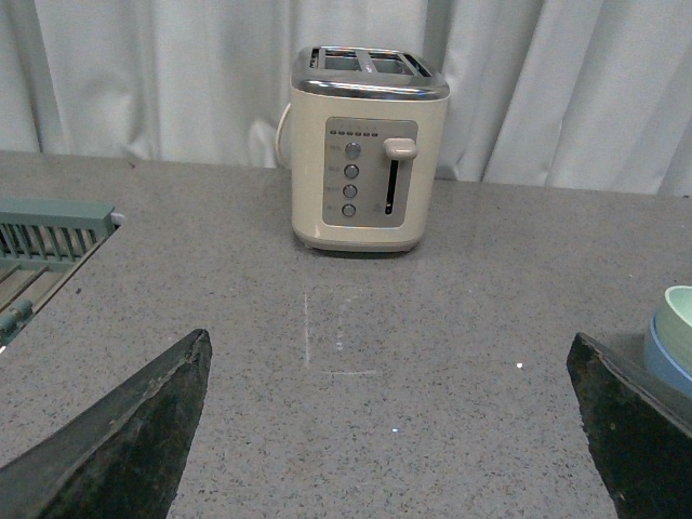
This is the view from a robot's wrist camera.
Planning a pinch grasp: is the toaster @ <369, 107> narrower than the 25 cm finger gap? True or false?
True.
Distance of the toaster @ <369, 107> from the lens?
39 cm.
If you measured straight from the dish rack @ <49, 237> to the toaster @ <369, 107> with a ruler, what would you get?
45 cm.
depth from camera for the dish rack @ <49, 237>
56 cm.
